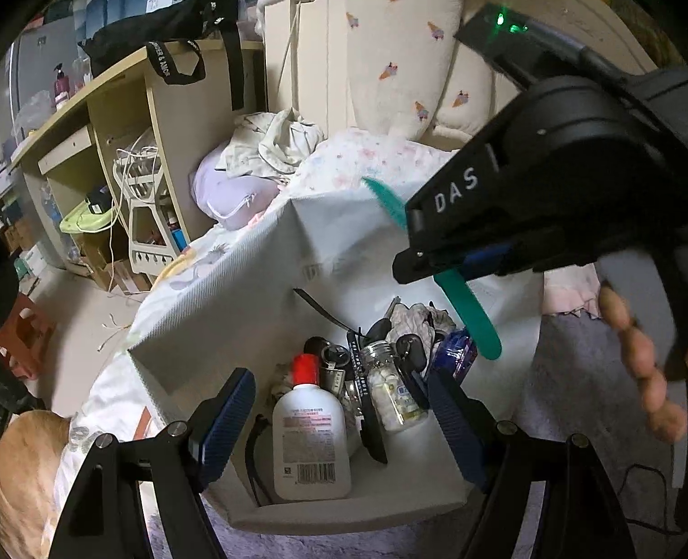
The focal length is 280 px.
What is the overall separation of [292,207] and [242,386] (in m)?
0.169

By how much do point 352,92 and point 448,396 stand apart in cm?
67.1

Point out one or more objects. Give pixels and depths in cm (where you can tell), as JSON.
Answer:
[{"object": "crumpled cloth", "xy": [420, 317]}, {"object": "grey fabric box", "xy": [220, 296]}, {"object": "floral quilt", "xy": [370, 160], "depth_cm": 45.6}, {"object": "white lotion bottle", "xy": [312, 442]}, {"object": "purple blanket", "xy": [587, 392]}]

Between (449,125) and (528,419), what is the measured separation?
0.565 metres

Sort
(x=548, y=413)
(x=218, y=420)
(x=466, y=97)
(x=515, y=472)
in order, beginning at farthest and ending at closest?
(x=466, y=97) > (x=548, y=413) > (x=218, y=420) > (x=515, y=472)

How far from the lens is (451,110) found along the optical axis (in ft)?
1.591

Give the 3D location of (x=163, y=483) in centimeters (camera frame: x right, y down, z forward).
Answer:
(-4.3, 4.8, 4.2)

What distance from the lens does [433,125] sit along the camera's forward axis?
52.1cm

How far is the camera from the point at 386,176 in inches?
17.25

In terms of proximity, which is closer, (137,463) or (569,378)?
(137,463)

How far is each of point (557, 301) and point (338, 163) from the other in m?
0.420

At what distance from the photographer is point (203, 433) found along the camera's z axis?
64 mm

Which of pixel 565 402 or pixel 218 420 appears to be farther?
pixel 565 402

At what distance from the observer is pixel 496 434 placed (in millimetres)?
63

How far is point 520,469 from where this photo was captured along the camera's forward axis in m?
0.047

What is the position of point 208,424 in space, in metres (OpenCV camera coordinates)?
(-0.041, 0.043, 0.069)

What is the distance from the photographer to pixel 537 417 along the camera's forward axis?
223 millimetres

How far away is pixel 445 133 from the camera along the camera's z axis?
51.8cm
